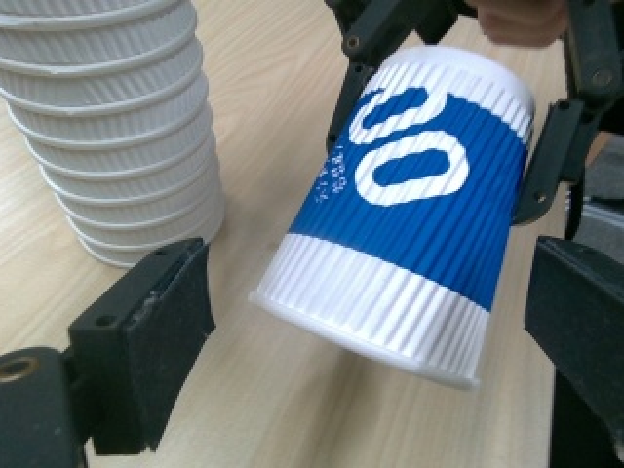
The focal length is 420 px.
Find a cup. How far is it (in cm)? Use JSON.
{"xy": [383, 272], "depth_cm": 10.5}
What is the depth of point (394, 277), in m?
0.105
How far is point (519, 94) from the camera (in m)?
0.125
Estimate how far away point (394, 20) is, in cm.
15.1
